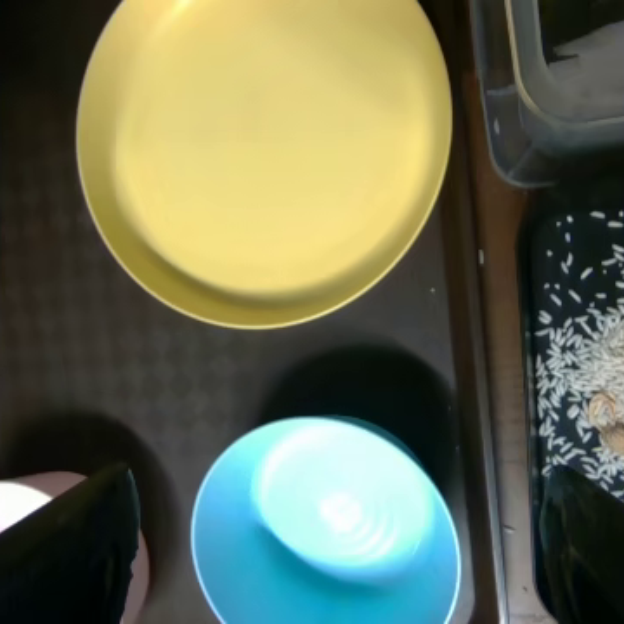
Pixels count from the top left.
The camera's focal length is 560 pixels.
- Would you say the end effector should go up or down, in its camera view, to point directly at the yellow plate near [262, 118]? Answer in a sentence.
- To be aimed dead at the yellow plate, I should move in my camera view up.
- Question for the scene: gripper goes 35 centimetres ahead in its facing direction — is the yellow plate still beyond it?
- No.
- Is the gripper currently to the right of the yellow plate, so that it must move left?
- Yes.
